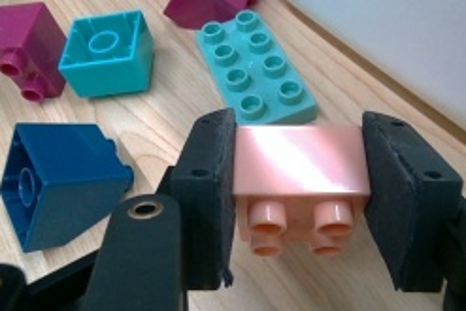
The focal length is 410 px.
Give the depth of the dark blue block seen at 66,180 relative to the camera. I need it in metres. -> Around 0.128 metres.
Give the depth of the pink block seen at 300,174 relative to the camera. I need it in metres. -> Around 0.096 metres.
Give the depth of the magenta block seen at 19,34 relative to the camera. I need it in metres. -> Around 0.168 metres.
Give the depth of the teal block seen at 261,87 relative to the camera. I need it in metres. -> Around 0.165 metres.
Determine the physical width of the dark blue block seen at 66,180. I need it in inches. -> Around 1.7 inches.
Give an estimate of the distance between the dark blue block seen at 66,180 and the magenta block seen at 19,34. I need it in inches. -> Around 3.1 inches.
